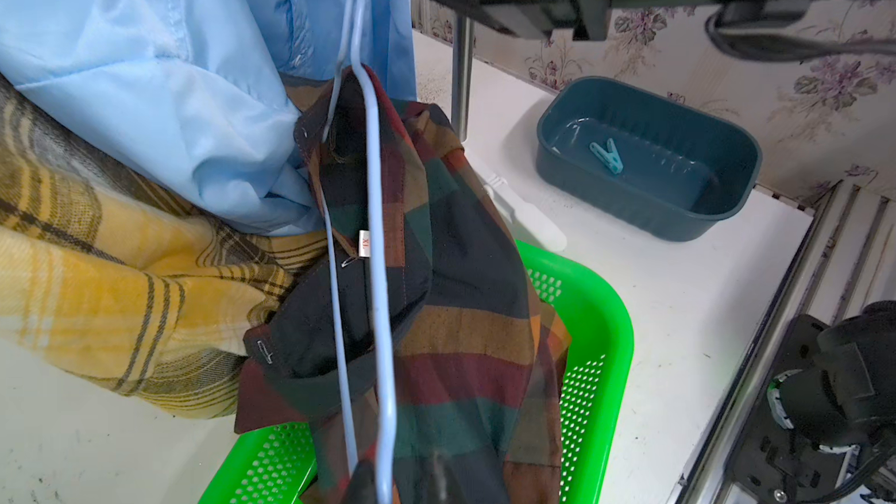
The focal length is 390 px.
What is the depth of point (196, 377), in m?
0.228
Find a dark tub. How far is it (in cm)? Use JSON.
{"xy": [652, 216], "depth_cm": 46.4}
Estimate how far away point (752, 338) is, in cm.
42.3
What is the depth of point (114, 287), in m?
0.152
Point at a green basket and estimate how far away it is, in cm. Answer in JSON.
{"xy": [617, 335], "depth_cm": 33.5}
